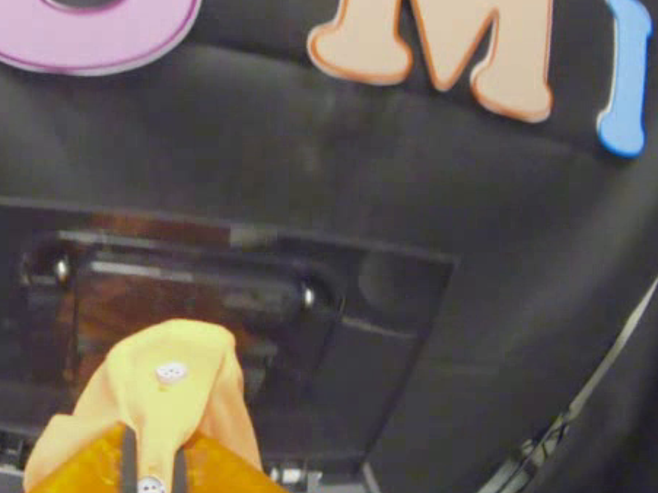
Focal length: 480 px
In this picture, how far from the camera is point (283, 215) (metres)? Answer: About 0.481 m.
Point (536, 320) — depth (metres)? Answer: About 0.653 m.
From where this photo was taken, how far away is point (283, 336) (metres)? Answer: About 0.305 m.
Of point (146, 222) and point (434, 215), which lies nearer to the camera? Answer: Point (146, 222).
